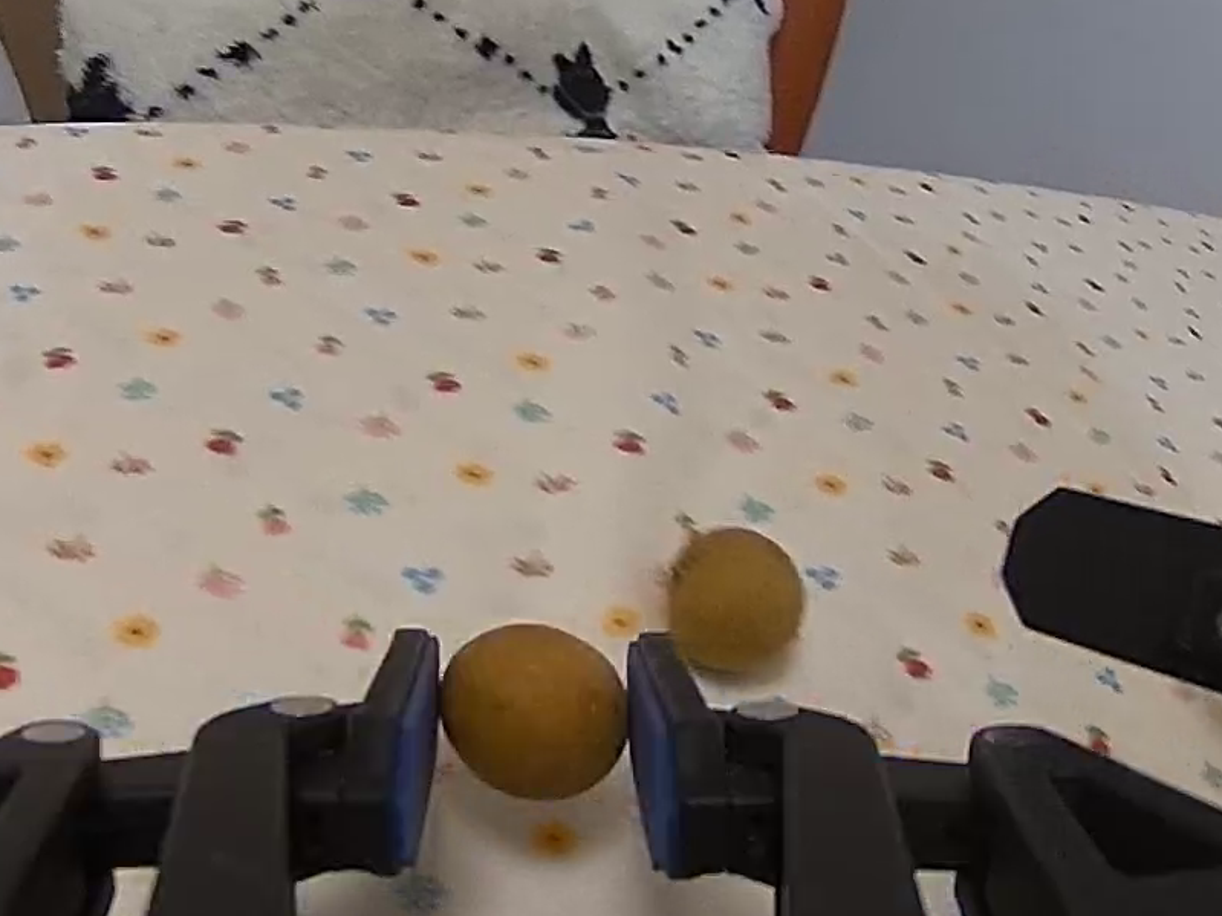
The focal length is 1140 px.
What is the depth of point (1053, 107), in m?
1.425
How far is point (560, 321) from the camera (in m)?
0.298
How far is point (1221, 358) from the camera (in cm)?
39.0
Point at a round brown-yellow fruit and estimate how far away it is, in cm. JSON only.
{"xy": [533, 696], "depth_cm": 13.6}
